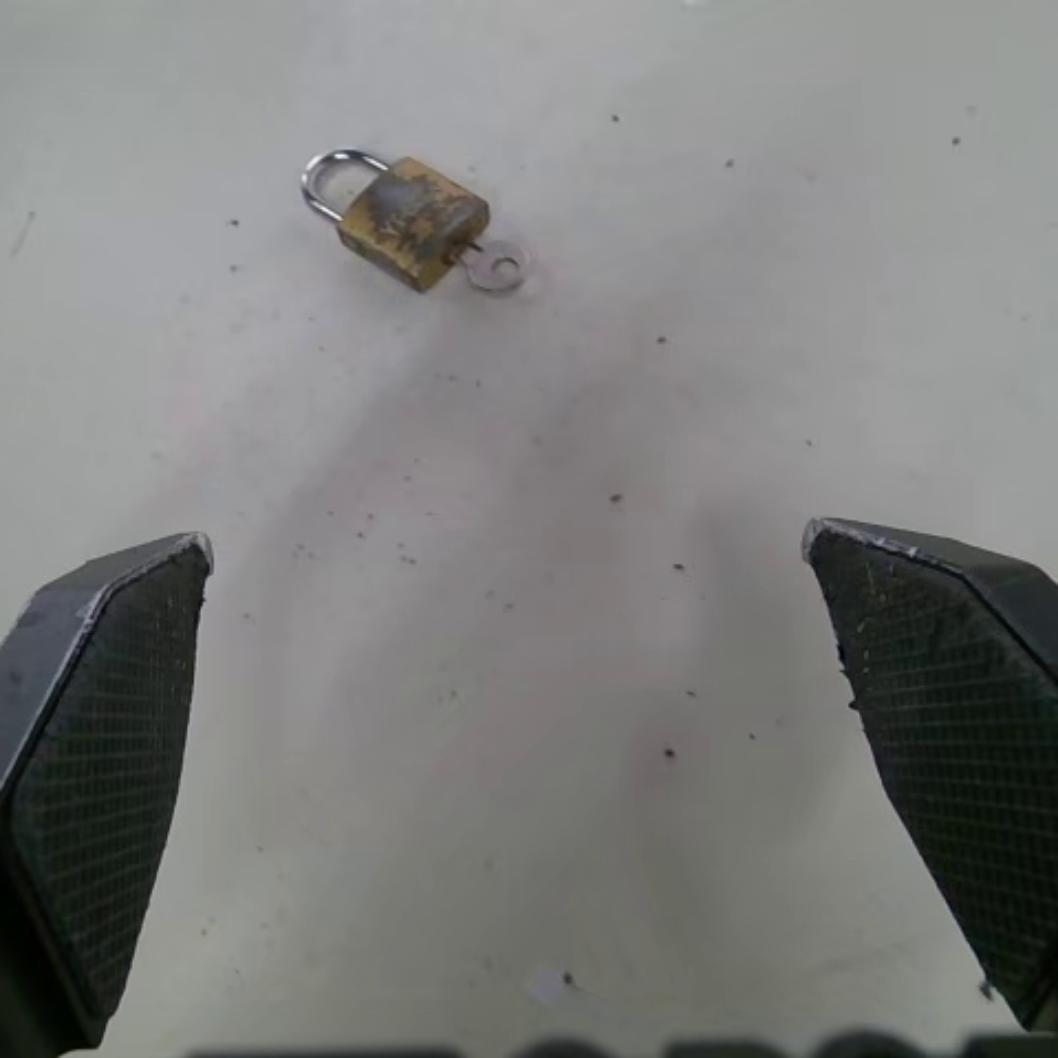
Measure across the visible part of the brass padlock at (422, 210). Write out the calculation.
Physical size ≈ 1.9 cm
Endpoints: (387, 270), (442, 177)
Size in pixels = √((442 - 387)² + (270 - 177)²) = 108 px
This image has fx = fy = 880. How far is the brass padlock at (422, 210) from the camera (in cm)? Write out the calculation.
Distance from the camera = focal length × physical size / size in pixels = 880 × 1.9 / 108 = 15.5 cm
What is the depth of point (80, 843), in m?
0.066
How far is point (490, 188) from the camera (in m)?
0.155
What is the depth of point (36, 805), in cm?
6.1
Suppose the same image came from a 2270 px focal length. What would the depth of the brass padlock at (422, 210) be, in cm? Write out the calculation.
Distance from the camera = focal length × physical size / size in pixels = 2270 × 1.9 / 108 = 39.9 cm
